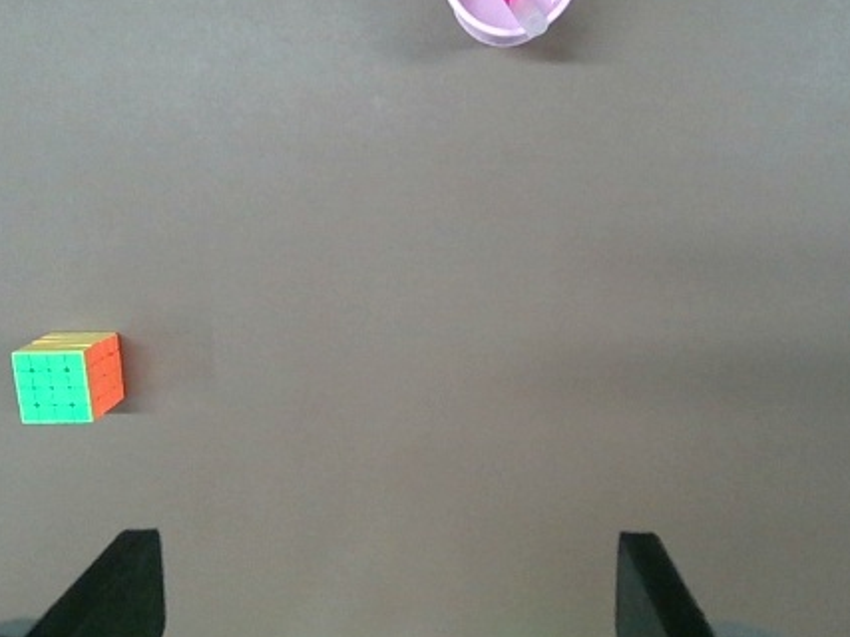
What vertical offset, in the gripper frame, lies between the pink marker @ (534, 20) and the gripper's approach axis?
20.2 centimetres up.
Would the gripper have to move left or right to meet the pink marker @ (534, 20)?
Right.
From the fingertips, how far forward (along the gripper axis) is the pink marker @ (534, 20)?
33.9 centimetres.
